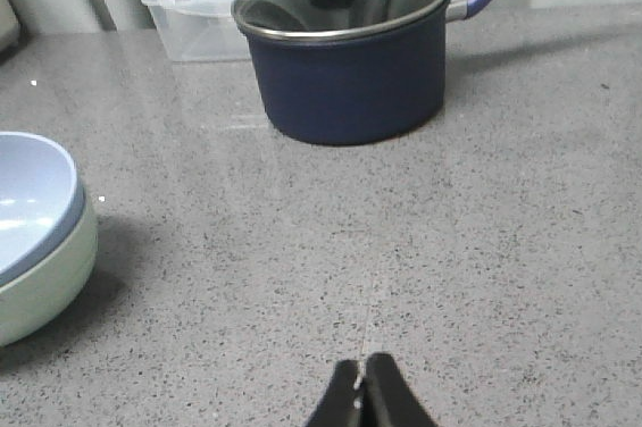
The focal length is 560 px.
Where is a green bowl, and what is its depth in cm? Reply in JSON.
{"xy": [46, 277], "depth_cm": 28.9}
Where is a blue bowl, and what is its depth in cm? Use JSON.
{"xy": [33, 202], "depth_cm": 36.4}
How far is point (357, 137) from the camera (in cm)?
43.8
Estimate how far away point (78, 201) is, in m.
0.308
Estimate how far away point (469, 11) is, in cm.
46.2
